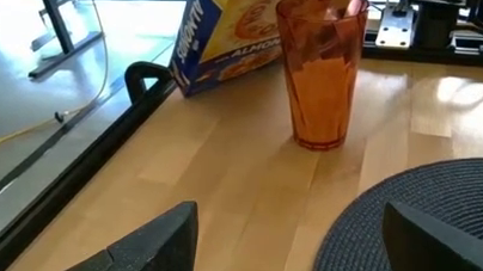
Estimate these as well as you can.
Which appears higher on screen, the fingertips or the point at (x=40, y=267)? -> In the frame, the fingertips appear higher than the point at (x=40, y=267).
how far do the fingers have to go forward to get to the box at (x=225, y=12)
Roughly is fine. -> Something like 325 millimeters.
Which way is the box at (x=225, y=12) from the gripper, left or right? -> From what I can see, left.
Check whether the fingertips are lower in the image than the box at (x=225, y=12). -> Yes.
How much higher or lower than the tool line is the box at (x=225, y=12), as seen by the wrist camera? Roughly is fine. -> Should be 51 millimeters up.
